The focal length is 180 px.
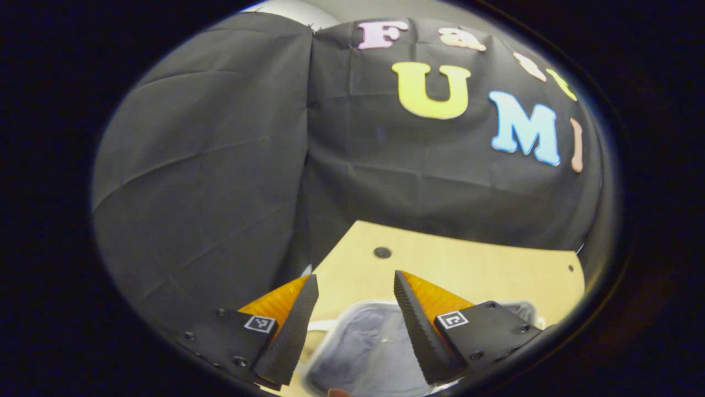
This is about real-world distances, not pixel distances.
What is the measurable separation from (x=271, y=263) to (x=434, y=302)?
1.001m

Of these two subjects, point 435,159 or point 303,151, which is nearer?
point 435,159

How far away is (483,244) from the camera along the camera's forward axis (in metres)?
0.539

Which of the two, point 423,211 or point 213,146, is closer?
point 213,146

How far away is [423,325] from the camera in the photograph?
0.066 m

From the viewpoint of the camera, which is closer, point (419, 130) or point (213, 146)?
point (213, 146)

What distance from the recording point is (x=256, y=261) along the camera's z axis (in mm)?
781

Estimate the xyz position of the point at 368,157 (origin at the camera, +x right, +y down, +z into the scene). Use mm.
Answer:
(79, -242, 805)

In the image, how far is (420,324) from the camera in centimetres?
6.8

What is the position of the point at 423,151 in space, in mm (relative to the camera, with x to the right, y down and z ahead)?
(310, -250, 695)

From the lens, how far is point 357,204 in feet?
3.027

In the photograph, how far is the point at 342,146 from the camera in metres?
0.838

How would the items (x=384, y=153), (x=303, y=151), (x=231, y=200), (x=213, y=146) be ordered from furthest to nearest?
(x=303, y=151) > (x=384, y=153) > (x=231, y=200) > (x=213, y=146)

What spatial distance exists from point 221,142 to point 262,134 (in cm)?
21.5

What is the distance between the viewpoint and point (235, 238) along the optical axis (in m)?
0.655

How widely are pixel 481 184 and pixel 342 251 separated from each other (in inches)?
25.95

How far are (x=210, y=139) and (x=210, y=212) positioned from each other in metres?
0.325

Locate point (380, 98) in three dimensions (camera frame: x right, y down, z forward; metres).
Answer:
(0.131, -0.539, 0.668)

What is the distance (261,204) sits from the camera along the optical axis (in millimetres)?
775

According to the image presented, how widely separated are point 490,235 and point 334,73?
1235mm

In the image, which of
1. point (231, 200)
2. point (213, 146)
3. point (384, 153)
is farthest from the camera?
point (384, 153)

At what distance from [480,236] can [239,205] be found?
1.151 m

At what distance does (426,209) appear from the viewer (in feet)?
2.543
